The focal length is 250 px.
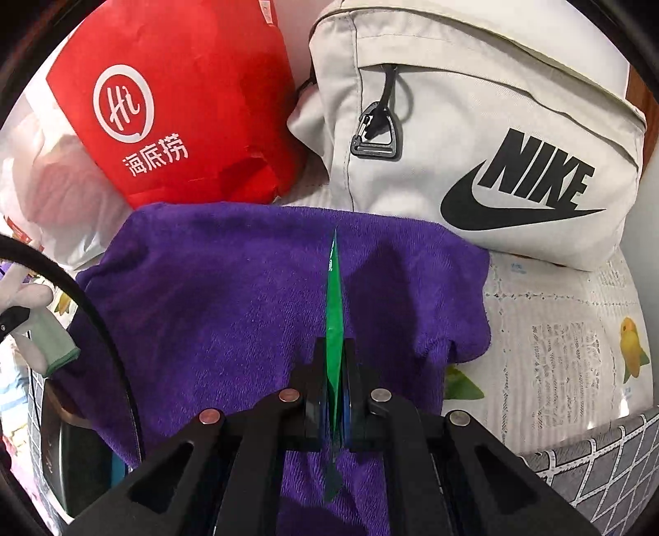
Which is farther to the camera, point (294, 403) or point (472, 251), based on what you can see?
point (472, 251)

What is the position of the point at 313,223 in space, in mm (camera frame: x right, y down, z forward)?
(-15, -40, 176)

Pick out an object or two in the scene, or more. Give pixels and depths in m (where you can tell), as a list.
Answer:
- glove (52, 335)
- beige Nike backpack (494, 144): 0.111 m
- towel (247, 297): 0.181 m
- lemon-print sheet (577, 330)

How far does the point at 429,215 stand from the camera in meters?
0.15

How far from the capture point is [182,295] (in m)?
0.19

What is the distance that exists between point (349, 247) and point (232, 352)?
0.361 ft

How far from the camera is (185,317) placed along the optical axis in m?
0.18

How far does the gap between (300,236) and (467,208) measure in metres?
0.12

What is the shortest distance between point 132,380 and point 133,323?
2.19 inches

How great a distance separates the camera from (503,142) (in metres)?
0.11

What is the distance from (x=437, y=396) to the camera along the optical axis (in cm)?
10.4

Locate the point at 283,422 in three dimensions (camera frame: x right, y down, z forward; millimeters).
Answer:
(-15, 41, 64)

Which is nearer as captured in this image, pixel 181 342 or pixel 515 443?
pixel 515 443

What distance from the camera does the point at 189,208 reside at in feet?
0.66

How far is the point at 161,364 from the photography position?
15.9 cm

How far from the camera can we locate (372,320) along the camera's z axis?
0.15 metres

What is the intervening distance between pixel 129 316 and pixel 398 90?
0.939ft

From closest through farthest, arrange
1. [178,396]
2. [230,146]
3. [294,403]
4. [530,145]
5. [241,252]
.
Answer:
[294,403] < [530,145] < [178,396] < [230,146] < [241,252]
